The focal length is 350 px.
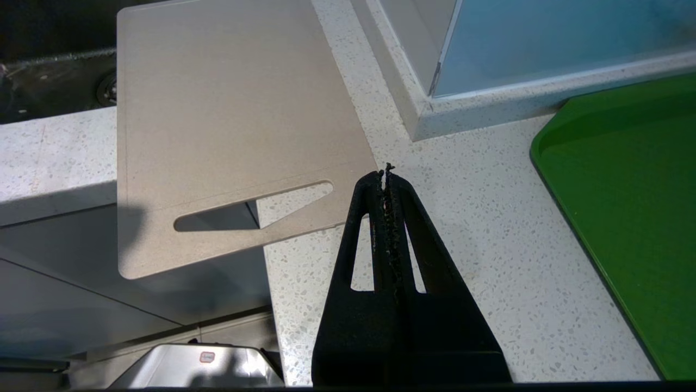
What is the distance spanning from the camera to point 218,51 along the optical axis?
1.401ft

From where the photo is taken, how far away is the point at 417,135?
0.36m

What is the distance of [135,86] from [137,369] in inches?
28.92

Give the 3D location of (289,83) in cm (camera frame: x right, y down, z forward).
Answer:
(-7.3, -13.1, 40.2)

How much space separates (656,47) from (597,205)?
18.6 centimetres

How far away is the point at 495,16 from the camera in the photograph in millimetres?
271

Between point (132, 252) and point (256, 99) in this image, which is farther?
point (256, 99)

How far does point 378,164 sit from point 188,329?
1078 millimetres

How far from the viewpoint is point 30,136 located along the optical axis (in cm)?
36.5

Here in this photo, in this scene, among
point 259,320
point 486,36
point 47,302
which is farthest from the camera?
point 259,320

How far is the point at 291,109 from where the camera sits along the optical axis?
38.4cm

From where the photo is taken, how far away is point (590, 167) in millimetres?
361

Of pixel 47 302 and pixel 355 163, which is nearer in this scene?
pixel 355 163

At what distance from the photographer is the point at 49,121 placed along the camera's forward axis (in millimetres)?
375

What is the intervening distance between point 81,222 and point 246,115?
0.24m

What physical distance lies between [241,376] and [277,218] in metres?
0.69

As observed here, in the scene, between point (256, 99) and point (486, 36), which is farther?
point (256, 99)

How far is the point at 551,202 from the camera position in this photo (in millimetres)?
341

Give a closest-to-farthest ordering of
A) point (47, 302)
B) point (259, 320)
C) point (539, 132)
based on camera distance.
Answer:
point (539, 132)
point (47, 302)
point (259, 320)

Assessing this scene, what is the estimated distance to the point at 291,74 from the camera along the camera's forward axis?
40.9cm

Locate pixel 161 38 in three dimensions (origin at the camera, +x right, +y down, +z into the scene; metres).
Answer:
(-0.246, -0.203, 0.442)

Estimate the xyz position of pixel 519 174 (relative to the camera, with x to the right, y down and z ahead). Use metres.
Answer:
(0.169, -0.023, 0.354)

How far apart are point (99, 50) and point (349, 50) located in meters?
0.67
